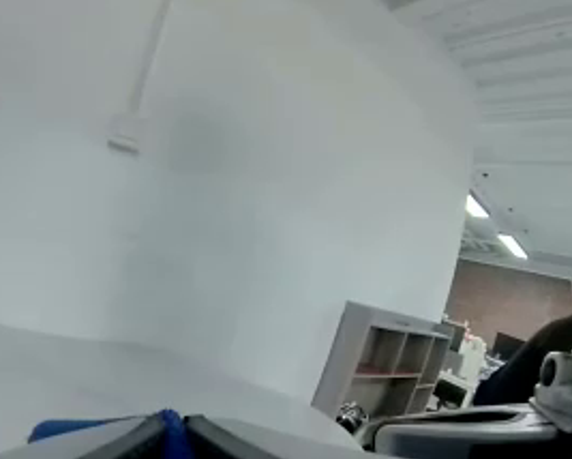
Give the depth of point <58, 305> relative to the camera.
Around 0.677 m.
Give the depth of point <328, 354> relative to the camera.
Around 1.338 m.
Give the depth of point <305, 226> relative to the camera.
Around 1.188 m.
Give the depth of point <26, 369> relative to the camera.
Around 0.489 m.
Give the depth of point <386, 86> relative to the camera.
Around 1.454 m.
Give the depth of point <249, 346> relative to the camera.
Around 1.079 m.
